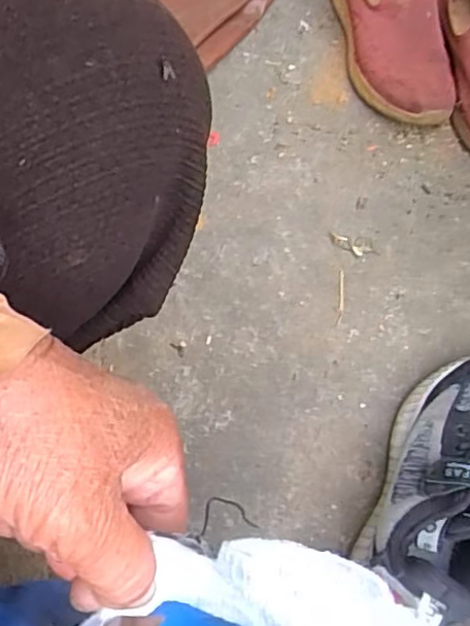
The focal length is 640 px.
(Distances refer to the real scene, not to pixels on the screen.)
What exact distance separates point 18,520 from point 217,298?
42.4cm

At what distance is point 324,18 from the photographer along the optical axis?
0.714 metres

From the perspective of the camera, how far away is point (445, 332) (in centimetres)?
57.8

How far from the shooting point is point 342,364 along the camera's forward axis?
56.2 centimetres

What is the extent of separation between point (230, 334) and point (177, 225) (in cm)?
30.8

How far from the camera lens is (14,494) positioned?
0.167 m

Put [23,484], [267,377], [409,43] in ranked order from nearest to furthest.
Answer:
[23,484]
[267,377]
[409,43]

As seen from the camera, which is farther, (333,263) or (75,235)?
(333,263)

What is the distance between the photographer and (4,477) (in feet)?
0.545

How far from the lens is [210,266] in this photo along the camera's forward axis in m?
0.596

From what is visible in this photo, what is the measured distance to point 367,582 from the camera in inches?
6.81

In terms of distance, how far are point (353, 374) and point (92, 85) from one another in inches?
15.51

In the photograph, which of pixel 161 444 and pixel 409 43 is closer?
pixel 161 444

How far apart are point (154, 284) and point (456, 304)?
15.34 inches

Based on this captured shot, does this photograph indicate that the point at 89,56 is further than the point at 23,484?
Yes

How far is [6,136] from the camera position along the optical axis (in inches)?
8.47

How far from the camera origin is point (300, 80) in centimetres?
68.4

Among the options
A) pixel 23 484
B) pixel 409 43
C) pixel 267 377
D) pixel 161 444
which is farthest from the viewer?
pixel 409 43

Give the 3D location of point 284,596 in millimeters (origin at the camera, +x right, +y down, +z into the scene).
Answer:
(14, 82, 185)

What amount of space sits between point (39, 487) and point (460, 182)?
22.35 inches

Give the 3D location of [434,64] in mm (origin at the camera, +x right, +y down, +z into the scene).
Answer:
(193, -242, 630)

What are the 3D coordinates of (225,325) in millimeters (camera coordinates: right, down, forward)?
(-9, 12, 575)

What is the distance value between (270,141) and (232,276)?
157 millimetres
